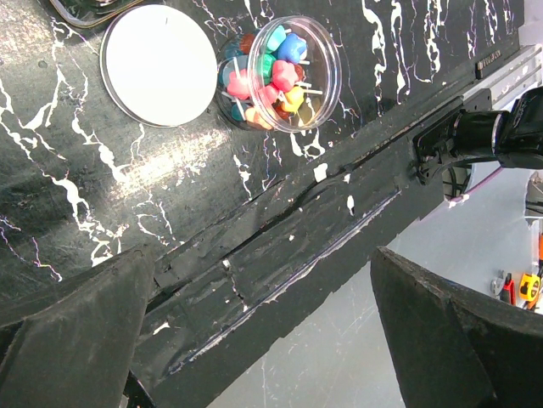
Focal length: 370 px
how far away is the spot at (338,133) from the camera in this shot
(Unit: inches) 15.4 inches
Guess how far the spot at (196,64) is from the lens. (Unit: inches) 10.8 inches
What depth would a depth sensor at the camera report for the spot at (114,184) in inches? 10.4 inches
Find the distance between the spot at (105,290) and the camera. (Unit: inches) 4.1 inches
